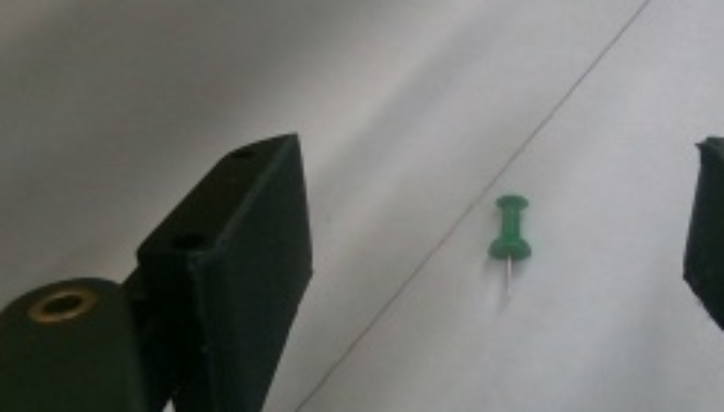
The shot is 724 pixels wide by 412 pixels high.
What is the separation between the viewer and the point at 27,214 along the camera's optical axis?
0.137 meters

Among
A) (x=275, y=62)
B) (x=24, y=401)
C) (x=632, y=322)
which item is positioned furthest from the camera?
(x=275, y=62)

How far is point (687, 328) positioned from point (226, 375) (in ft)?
0.327

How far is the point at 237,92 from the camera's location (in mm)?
148

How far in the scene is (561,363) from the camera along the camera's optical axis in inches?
4.99

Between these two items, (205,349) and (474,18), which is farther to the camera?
(474,18)

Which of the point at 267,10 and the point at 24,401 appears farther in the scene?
the point at 267,10

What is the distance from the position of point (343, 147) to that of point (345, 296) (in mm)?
34

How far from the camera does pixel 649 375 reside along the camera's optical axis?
0.413 ft

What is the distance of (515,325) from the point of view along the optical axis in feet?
0.424

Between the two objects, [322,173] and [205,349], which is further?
[322,173]

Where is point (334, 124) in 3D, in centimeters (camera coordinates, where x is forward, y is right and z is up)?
(14.5, -0.6, 1.8)

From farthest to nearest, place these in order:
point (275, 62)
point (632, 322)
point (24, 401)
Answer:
point (275, 62) → point (632, 322) → point (24, 401)

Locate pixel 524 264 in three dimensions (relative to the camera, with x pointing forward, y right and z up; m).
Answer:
(0.134, 0.035, -0.013)

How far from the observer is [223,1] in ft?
0.513

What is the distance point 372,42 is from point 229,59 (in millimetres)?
33

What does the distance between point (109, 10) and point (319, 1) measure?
47 millimetres

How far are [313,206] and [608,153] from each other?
0.070 meters

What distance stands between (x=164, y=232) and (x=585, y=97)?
0.351 feet

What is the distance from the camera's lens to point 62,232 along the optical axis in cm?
13.6

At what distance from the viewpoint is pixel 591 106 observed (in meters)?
0.149

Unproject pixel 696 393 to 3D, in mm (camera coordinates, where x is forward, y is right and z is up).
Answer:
(125, 71, -40)

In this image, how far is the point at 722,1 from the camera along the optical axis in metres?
0.163
